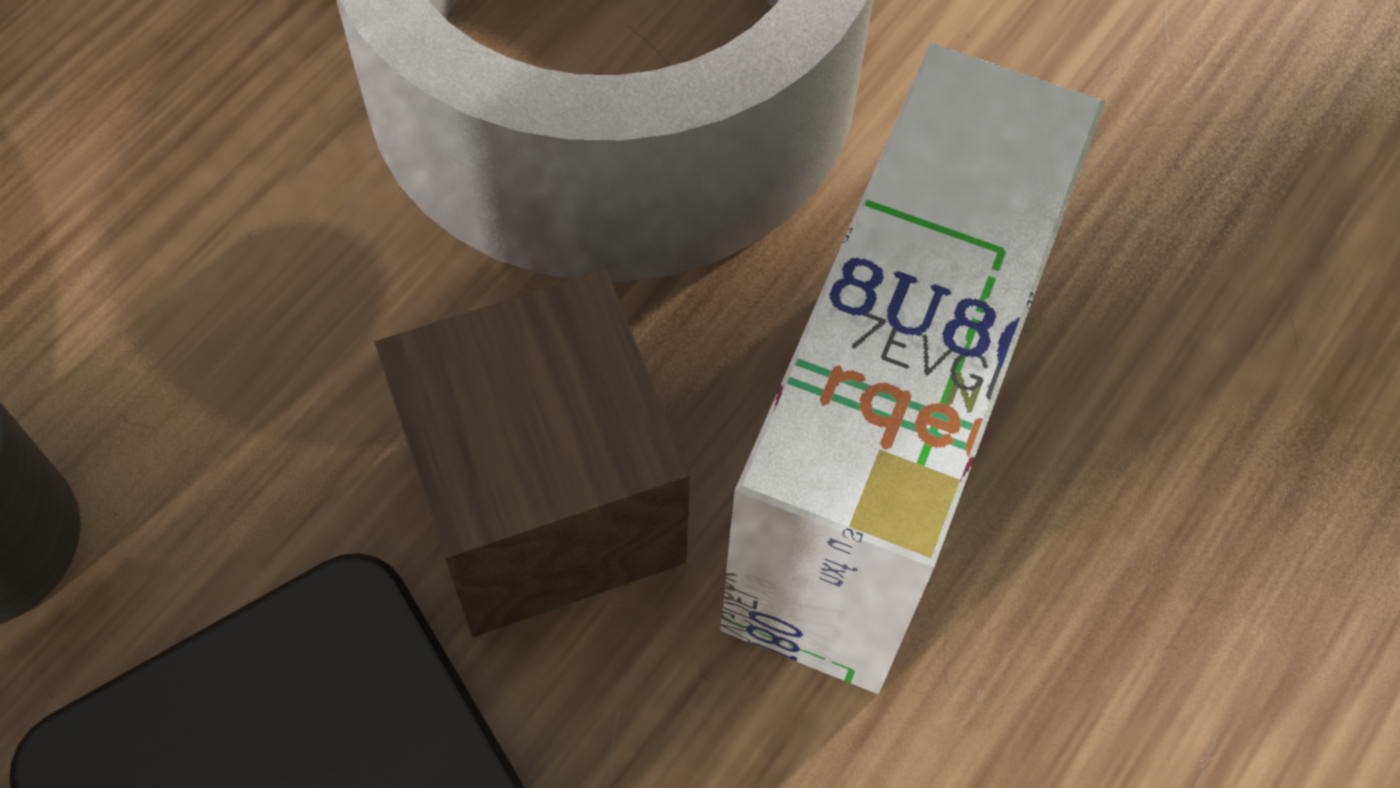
Do you think point (x=913, y=746) or the box at (x=901, y=366) is closer to the camera? -> the box at (x=901, y=366)
Find the real distance, not the image one, between point (x=346, y=687) and the box at (x=901, y=366). Answer in inches. A rough figure will do. -> 4 in
Is the cube at (x=540, y=450) less than 20 in from the camera? Yes or no? -> yes
For this image, determine the depth of point (x=346, y=687). Answer in inches. A rough figure will do. -> 11 in
Work out which of point (x=996, y=337) and point (x=519, y=70) is closer to the camera. -> point (x=996, y=337)
Give the depth of point (x=514, y=615) relative to the camera. Answer in inches. A rough figure will do. -> 11 in
what is distance of point (x=974, y=221) to the camera
Answer in inches. A rough figure will do. -> 10 in
